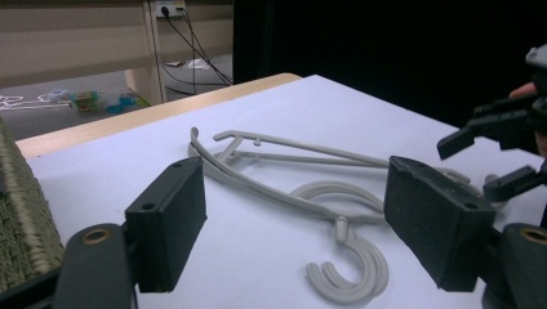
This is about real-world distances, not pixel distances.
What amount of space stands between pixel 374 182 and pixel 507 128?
15.7 cm

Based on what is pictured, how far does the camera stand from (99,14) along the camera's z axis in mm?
1234

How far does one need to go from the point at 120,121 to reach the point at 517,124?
55.0 centimetres

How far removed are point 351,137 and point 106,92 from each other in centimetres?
180.6

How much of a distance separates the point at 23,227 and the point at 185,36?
60.49 inches

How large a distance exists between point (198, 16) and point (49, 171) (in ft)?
4.40

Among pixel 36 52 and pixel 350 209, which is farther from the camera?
pixel 36 52

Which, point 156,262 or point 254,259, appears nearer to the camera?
point 156,262

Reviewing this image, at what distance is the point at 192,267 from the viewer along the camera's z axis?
259 mm

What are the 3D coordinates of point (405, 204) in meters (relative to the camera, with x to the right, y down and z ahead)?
(0.043, 0.016, 0.091)

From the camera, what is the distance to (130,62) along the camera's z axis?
1.42 m

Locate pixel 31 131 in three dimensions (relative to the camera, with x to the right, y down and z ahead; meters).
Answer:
(-1.225, -0.115, 1.403)

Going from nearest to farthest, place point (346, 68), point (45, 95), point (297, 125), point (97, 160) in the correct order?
point (97, 160) → point (297, 125) → point (346, 68) → point (45, 95)

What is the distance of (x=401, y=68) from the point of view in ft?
3.29

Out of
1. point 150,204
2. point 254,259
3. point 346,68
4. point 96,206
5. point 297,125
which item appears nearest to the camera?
point 150,204

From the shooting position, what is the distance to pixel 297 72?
1.36 meters

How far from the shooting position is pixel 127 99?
1739 mm

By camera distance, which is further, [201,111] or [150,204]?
[201,111]

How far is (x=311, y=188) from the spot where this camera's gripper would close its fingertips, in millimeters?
248

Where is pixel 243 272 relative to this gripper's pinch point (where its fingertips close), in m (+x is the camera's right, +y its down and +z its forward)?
(-0.038, 0.102, 0.146)

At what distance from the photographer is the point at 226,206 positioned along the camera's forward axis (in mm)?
325

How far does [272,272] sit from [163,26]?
1.48 metres

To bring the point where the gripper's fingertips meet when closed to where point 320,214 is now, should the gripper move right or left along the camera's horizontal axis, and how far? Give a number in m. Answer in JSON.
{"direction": "right", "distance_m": 0.044}

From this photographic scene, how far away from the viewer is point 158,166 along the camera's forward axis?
0.37m

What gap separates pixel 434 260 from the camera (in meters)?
0.08

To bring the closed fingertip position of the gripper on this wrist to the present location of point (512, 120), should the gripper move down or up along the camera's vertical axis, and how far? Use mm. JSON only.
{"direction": "up", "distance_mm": 42}

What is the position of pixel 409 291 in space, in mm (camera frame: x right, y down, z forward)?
(126, 127, 258)
